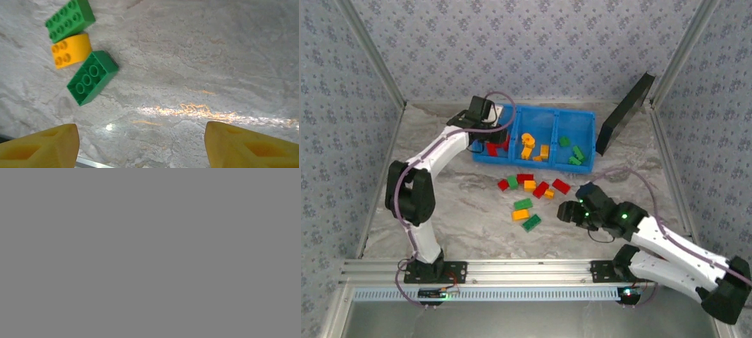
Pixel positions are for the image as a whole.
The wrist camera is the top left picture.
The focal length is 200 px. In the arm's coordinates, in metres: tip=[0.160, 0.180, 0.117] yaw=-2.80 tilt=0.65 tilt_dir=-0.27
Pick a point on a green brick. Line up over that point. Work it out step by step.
Green brick: pixel (92, 77)
Going straight down, the gripper lands at: (199, 88)
Error right in the image ≈ -0.114 m
Error up in the image ≈ 0.004 m
Image right, in the arm's axes = (cos(yaw), sin(yaw)) = (cos(-2.80), sin(-2.80)) = (-0.942, -0.335)
Image up, in the arm's axes = (-sin(yaw), cos(yaw)) = (0.335, -0.942)
Move = error right × image right + error up × image up = -0.114 × (-0.942, -0.335) + 0.004 × (0.335, -0.942) = (0.109, 0.034) m
New position = tip + move = (0.160, 0.180) + (0.109, 0.034) = (0.269, 0.214) m
Length of the move = √(0.109² + 0.034²) = 0.114 m
Lined up before the move (within 0.02 m)? 0.114 ≥ 0.02, so no
